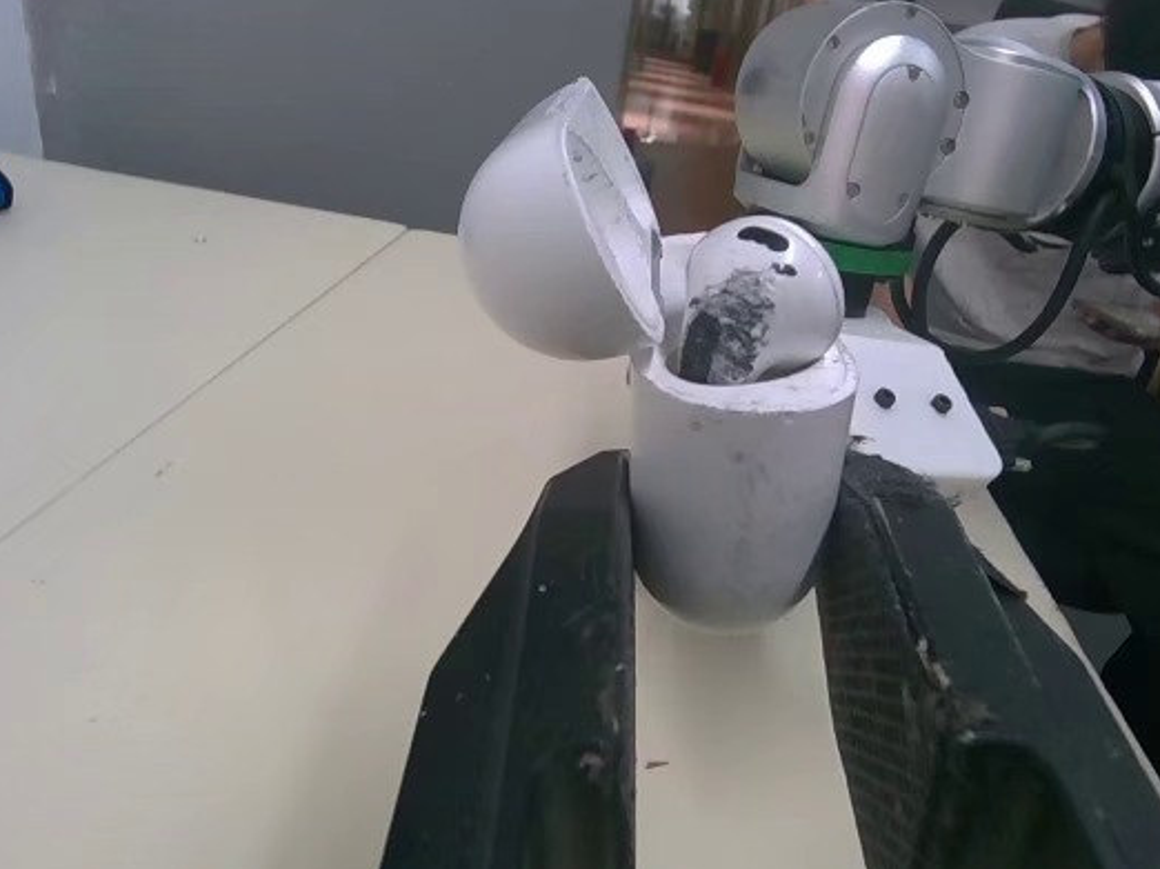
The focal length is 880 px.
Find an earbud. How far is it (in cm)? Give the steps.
Position in the image: (763, 281)
Endpoints: (687, 300), (843, 300)
Size in the image = 843 - 687 = 156 px
True size ≈ 1.4 cm
Distance from the camera = focal length * true size / size in the image = 880 * 1.4 / 156 = 7.9 cm
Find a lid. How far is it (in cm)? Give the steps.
Position in the image: (558, 234)
Endpoints: (512, 132), (612, 357)
Size in the image = sqrt((612 - 512)^2 + (357 - 132)^2) = 246 px
True size ≈ 2.2 cm
Distance from the camera = focal length * true size / size in the image = 880 * 2.2 / 246 = 7.9 cm
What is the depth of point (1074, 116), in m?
0.298
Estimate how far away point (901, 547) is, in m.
0.071
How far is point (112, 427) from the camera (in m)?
0.345
